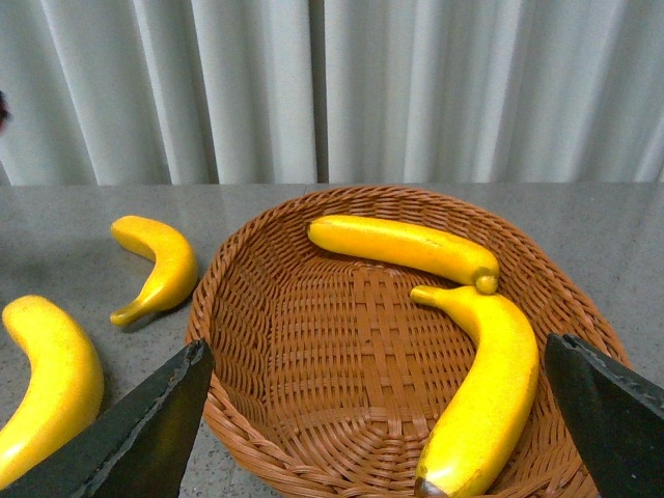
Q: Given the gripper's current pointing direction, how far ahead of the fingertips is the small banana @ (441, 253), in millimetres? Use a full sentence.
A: The remaining forward travel before the fingers are even with the small banana @ (441, 253) is 230 millimetres.
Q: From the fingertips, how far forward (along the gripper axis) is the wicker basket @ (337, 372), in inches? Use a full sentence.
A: To be level with the wicker basket @ (337, 372), the gripper must still advance 5.2 inches.
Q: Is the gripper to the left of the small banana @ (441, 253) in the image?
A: Yes
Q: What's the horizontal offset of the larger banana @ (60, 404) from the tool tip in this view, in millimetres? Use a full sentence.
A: The arm's lateral step to align the jaws with the larger banana @ (60, 404) is 161 millimetres to the left.
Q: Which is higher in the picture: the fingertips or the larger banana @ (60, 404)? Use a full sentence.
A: In the picture, the fingertips appear higher than the larger banana @ (60, 404).
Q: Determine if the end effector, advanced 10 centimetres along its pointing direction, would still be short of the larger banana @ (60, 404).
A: No
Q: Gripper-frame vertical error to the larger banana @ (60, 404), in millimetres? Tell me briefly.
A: You'd move 118 millimetres down.
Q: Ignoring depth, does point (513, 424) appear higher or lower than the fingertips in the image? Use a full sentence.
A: Point (513, 424) is lower in the image.
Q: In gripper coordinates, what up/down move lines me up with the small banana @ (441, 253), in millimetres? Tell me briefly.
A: Shift 107 millimetres down.
